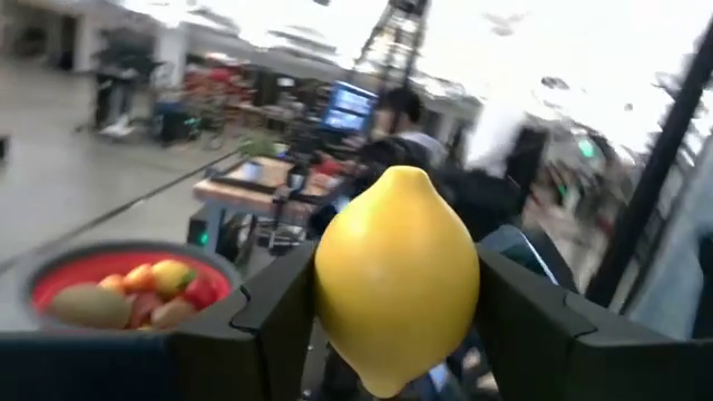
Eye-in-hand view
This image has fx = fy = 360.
Q1. To pick up the yellow toy lemon at pixel <397, 269>, how wide is it across?
Options: 0.026 m | 0.044 m | 0.132 m | 0.077 m
A1. 0.044 m

Q2. Along the viewing direction, how far away is the bowl at pixel <85, 263>?
Options: 0.413 m | 0.166 m | 0.653 m | 0.262 m
A2. 0.413 m

Q3. What distance is there between the bowl at pixel <85, 263> and the yellow toy lemon at pixel <397, 269>?
Options: 1.022 m | 0.466 m
A3. 0.466 m

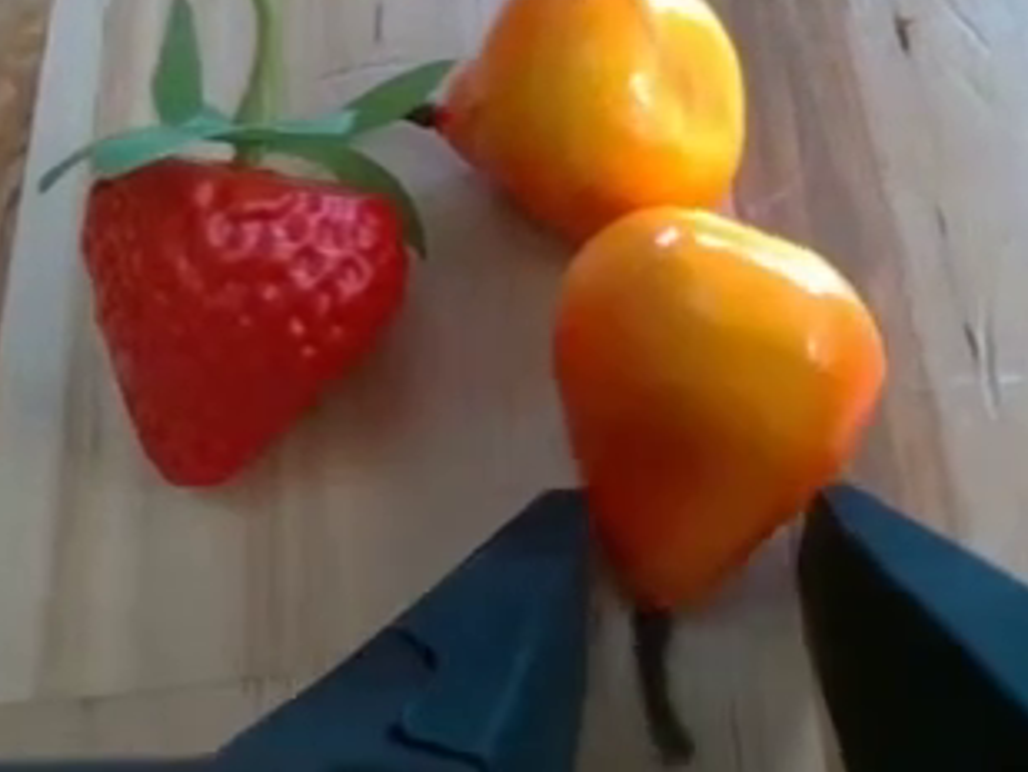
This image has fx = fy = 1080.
Q4. To pick up the red strawberry at pixel <244, 257>, how wide is it across?
Options: 0.019 m | 0.029 m
A4. 0.029 m

Q5. Along the viewing direction, how far away is the red strawberry at pixel <244, 257>?
Options: 0.098 m | 0.046 m | 0.143 m | 0.067 m
A5. 0.098 m

Q6. What distance is there between the small glossy orange-yellow toy fruit at pixel <593, 104> and the red strawberry at pixel <244, 257>?
Options: 0.060 m | 0.102 m | 0.173 m | 0.035 m
A6. 0.035 m

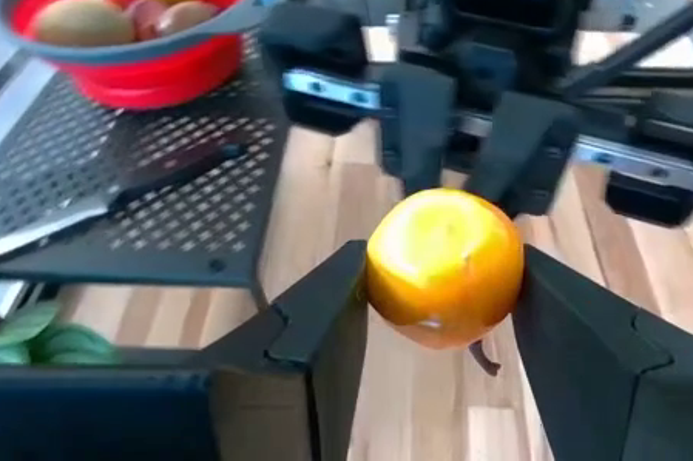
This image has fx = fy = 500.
Q7. To pick up the orange fruit at pixel <443, 247>, how wide is it across?
Options: 0.015 m | 0.030 m
A7. 0.030 m

Q8. Along the viewing direction, how far away is the orange fruit at pixel <443, 247>?
Options: 0.089 m | 0.175 m | 0.046 m
A8. 0.089 m

